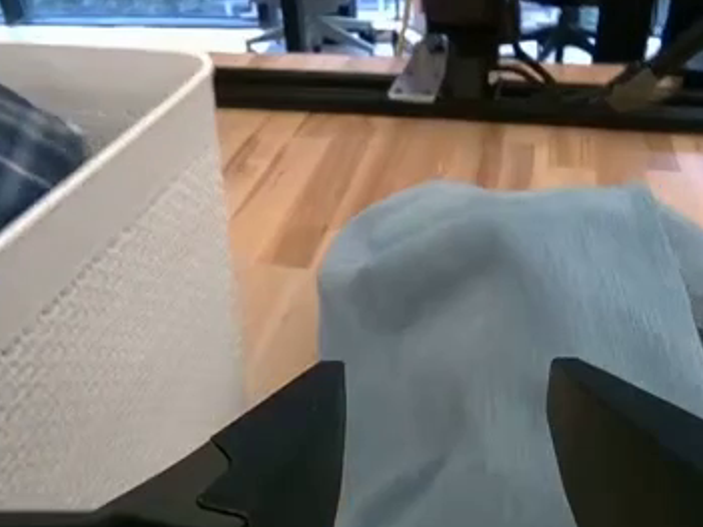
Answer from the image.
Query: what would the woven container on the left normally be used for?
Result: holding laundry or household items
Query: I wonder if the white bin near <51, 397> is further away from the camera than the spot near <509, 357>.
Result: No.
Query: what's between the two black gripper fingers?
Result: the light grey-blue cloth
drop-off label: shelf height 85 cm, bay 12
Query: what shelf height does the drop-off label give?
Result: 85 cm
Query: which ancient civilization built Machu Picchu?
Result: Machu Picchu was built by the Inca.
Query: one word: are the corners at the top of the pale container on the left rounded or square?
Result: Rounded
